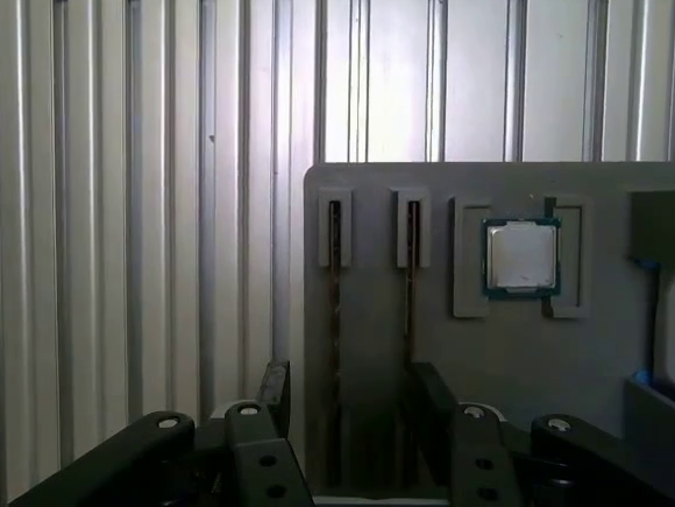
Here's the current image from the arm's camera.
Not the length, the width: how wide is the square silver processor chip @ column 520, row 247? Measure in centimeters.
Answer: Around 3.3 centimeters, I'd say.
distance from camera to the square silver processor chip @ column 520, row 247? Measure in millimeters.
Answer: 215 millimeters or so.
